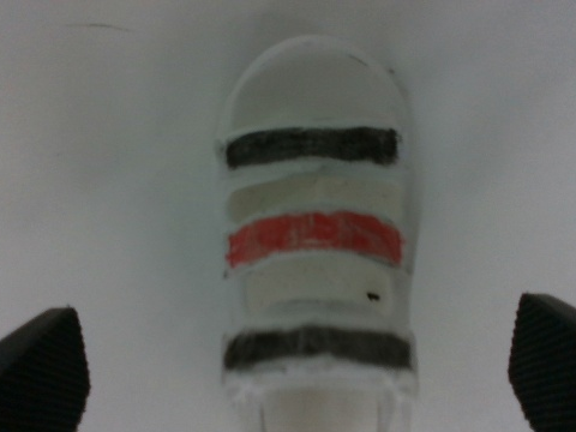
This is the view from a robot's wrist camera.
Q1. How far away does point (415,319) sit from the point where this was shot, in inches? Roughly is fine. Write numbers in words.
A1. Seven inches.

Q2. How far away does point (573,407) sit from the point where this was shot, in inches? Roughly is fine. Write numbers in words.
A2. Four inches.

Q3. How far away does point (91,261) sit from the point where this was shot, in inches? Roughly is fine. Write numbers in words.
A3. Seven inches.

Q4. How far away does point (431,351) sit from the point where this was shot, in inches? Roughly is fine. Write numbers in words.
A4. Seven inches.

Q5. How far away does point (157,318) sit from the point where this was shot, in inches? Roughly is fine. Write numbers in words.
A5. Seven inches.

Q6. How far away does point (497,189) sit from the point where this was shot, in inches? Roughly is fine. Write numbers in words.
A6. Six inches.

Q7. How far is point (108,324) to point (497,189), in inches? Roughly is fine. Write numbers in words.
A7. Five inches.

Q8. Give an estimate of the distance between point (415,319) and point (91,261). Measure in inches. Roughly is fine. Write numbers in words.
A8. Four inches.

